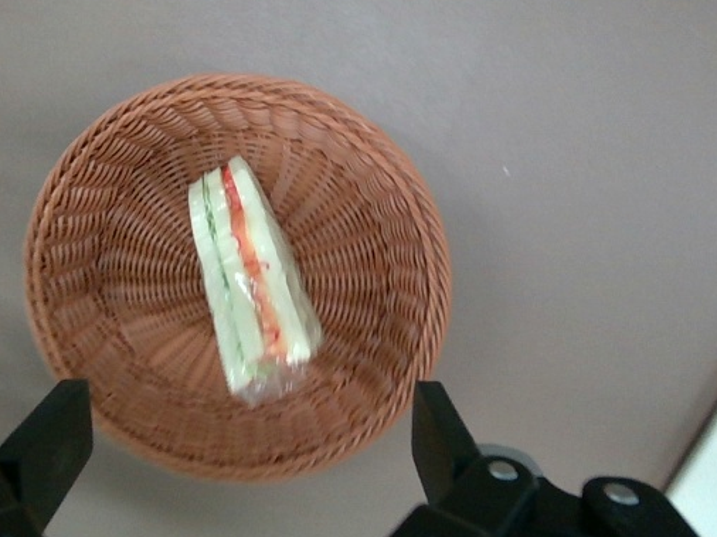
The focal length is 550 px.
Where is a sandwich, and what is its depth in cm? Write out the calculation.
Pixel: (248, 285)
Opposite edges: (220, 168), (284, 391)
Apparent size = sqrt((284 - 220)^2 + (391 - 168)^2) = 232 px
True size: about 15.1 cm
Depth = focal length * true size / apparent size = 550 * 15.1 / 232 = 35.8 cm
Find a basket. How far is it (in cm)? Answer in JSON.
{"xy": [111, 333], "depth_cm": 42.7}
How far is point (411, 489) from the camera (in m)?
0.464
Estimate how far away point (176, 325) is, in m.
0.424
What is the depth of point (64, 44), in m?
0.394
